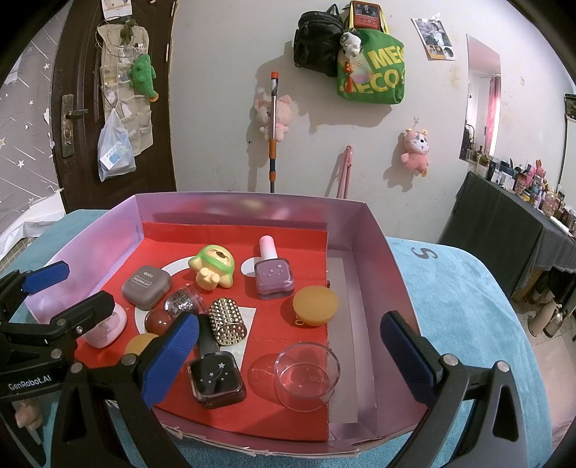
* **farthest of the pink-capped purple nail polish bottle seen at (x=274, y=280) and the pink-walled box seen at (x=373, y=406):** pink-capped purple nail polish bottle
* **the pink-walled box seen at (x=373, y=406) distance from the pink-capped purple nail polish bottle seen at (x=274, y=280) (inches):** 5.3
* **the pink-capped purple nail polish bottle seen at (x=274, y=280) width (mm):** 33
